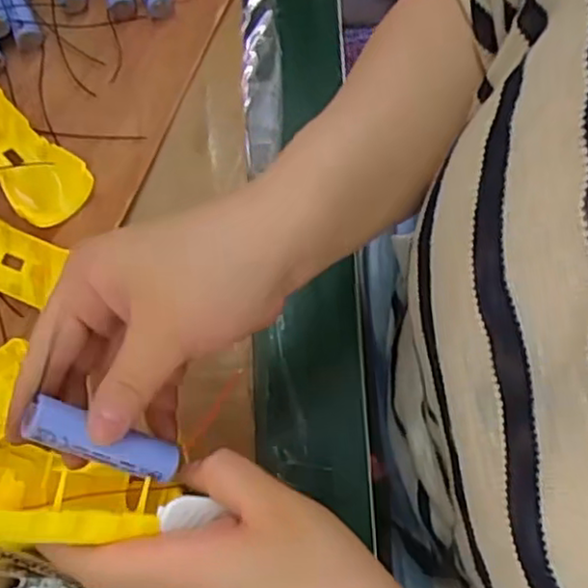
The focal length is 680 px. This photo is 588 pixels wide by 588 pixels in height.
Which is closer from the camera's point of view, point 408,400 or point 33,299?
point 33,299

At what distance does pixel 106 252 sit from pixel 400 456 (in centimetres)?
29.2

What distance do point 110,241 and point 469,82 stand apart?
0.187 metres

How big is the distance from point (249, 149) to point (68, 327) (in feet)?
0.758

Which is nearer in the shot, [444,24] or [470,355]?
[470,355]

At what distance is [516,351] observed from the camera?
9.57 inches

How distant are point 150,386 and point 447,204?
0.457 feet

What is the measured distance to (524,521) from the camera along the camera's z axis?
0.235 meters

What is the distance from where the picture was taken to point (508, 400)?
0.809 feet

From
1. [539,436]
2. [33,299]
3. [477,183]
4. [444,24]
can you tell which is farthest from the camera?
[33,299]

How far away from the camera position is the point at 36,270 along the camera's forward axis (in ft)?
1.333

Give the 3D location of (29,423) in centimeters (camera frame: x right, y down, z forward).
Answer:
(-10.4, 5.1, 26.0)

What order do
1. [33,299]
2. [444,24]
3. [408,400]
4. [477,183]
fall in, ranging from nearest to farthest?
[477,183]
[444,24]
[33,299]
[408,400]

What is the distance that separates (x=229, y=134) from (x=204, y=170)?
0.032 m

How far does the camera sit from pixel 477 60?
1.125ft

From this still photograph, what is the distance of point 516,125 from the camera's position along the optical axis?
246 millimetres

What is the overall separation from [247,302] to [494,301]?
95 mm

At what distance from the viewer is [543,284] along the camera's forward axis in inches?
9.05

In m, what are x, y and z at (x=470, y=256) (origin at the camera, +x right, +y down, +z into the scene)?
(0.066, -0.014, 0.260)

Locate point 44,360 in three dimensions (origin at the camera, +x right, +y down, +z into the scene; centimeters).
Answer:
(-10.0, 2.7, 26.7)

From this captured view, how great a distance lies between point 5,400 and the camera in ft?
1.237

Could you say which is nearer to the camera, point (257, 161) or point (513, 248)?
point (513, 248)

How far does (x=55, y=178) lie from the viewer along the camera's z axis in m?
0.427
